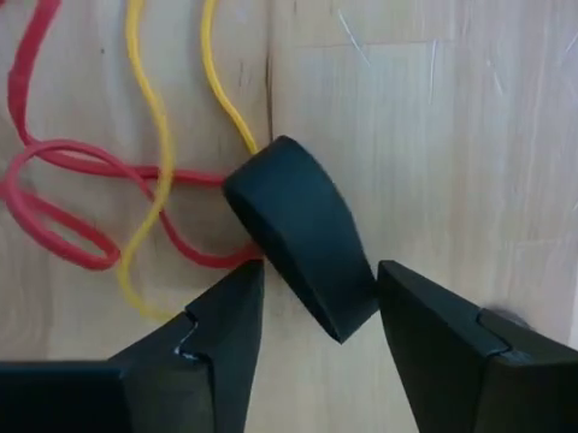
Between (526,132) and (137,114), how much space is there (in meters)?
0.105

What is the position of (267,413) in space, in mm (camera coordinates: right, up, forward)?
(-6, -61, 121)

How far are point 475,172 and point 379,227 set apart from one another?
0.102ft

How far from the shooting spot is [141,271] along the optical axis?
4.22 inches

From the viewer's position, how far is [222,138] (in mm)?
101

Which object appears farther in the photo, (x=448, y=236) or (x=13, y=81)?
(x=448, y=236)

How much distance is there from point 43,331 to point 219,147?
7.0 cm

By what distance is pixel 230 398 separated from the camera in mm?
69

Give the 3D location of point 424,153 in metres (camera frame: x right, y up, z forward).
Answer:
(0.037, 0.017, 0.108)

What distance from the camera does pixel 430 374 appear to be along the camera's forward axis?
0.254ft

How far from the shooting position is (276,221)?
3.37 inches

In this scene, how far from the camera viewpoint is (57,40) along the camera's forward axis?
9.2 cm

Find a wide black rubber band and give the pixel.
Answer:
(294, 217)

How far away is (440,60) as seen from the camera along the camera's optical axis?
10.2cm

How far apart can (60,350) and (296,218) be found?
0.258ft

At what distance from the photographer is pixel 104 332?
4.33 inches

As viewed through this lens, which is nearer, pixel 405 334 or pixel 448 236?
pixel 405 334
